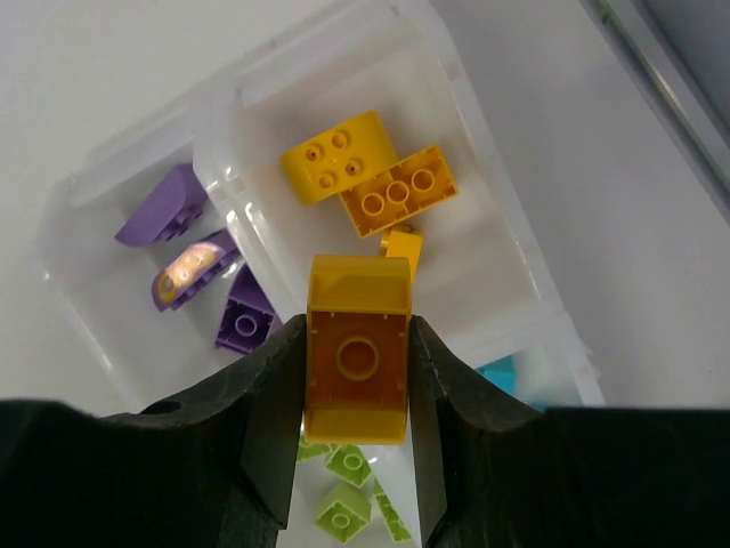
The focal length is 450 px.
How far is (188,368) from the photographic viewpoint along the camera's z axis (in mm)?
298

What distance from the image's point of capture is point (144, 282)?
29.5 centimetres

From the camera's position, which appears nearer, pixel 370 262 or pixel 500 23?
pixel 370 262

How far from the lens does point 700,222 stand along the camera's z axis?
0.275m

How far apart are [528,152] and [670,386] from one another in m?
0.191

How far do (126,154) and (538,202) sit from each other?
24.6 centimetres

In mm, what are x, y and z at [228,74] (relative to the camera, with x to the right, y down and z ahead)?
(-88, -119, 270)

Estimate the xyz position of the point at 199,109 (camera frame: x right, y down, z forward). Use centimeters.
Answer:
(-9.4, -8.7, 23.8)

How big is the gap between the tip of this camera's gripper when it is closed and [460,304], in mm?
163

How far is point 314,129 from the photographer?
27.3 centimetres

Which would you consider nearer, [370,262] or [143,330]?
[370,262]

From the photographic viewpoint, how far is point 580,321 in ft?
0.975

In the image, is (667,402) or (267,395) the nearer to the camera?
(267,395)

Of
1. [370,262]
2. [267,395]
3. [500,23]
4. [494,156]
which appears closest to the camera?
[267,395]

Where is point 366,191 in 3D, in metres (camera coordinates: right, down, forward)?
(-0.004, -0.047, 0.261)

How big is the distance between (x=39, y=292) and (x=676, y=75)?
0.441m

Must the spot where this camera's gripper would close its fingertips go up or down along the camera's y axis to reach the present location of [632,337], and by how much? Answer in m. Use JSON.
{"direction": "down", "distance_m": 0.026}

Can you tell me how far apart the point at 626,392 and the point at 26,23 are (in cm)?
45.5

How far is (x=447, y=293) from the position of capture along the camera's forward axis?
29.8 centimetres

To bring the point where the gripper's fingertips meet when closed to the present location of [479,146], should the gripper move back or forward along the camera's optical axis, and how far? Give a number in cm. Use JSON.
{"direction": "forward", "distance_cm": 5.1}

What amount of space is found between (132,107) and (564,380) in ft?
0.985

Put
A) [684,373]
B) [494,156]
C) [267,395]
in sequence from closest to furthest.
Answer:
1. [267,395]
2. [494,156]
3. [684,373]

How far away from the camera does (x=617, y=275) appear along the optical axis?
11.30 inches

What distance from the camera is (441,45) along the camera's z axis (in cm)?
19.0

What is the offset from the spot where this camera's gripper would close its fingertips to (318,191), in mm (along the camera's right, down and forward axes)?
(-25, -63, 97)

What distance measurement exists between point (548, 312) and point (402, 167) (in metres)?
0.112

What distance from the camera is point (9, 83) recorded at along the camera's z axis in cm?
28.1
